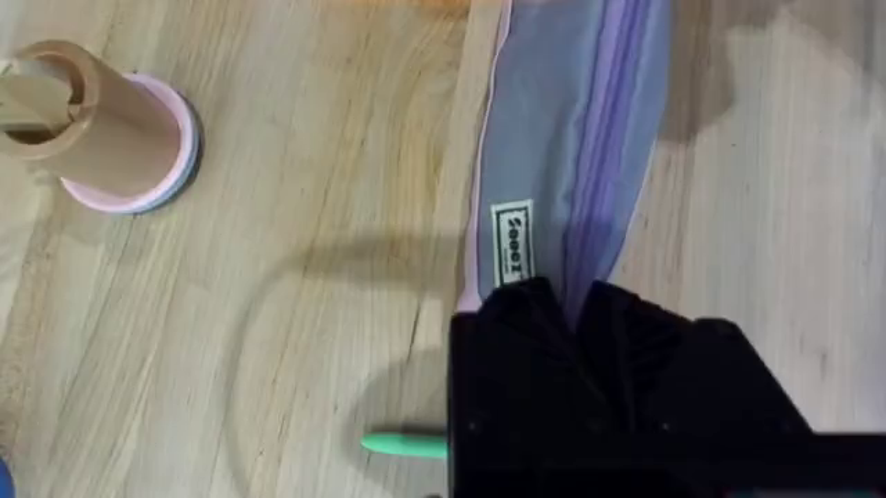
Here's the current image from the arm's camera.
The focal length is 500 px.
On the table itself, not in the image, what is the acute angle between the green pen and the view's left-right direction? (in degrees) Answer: Approximately 4 deg
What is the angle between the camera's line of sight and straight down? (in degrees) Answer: Approximately 9 deg
